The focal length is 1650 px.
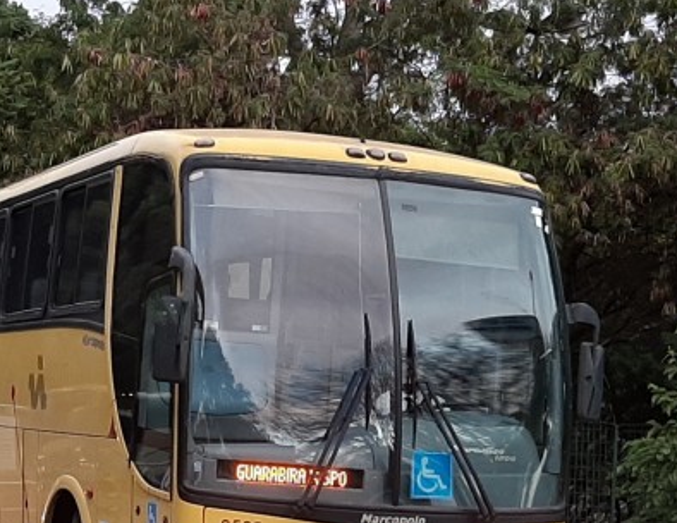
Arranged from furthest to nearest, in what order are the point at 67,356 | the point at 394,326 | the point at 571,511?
the point at 571,511, the point at 67,356, the point at 394,326

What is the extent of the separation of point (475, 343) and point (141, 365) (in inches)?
77.2

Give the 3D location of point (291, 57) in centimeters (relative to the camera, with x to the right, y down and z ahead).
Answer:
(-64, -276, 2243)

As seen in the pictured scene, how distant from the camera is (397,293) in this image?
368 inches

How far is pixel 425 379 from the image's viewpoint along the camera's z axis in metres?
9.18

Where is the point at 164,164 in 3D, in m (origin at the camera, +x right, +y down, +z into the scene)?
(-1.03, -0.58, 9.76)

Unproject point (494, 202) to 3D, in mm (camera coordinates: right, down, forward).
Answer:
(941, -358, 10070)

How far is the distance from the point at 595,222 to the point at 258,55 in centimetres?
468

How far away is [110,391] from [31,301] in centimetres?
224

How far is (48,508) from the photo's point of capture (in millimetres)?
11365

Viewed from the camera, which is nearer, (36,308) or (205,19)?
(36,308)

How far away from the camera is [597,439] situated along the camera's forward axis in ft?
59.8

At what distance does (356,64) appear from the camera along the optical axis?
2201 centimetres

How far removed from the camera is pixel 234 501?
346 inches

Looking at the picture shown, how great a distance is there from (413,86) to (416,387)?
12.2 meters

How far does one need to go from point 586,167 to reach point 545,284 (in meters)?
10.9

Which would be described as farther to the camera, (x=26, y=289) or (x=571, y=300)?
(x=571, y=300)

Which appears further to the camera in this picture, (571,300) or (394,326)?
(571,300)

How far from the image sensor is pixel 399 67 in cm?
2227

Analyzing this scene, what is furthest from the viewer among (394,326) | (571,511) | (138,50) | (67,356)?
(138,50)

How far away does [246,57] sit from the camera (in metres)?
20.8

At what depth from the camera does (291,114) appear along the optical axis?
2034cm

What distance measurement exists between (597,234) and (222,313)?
1214 centimetres
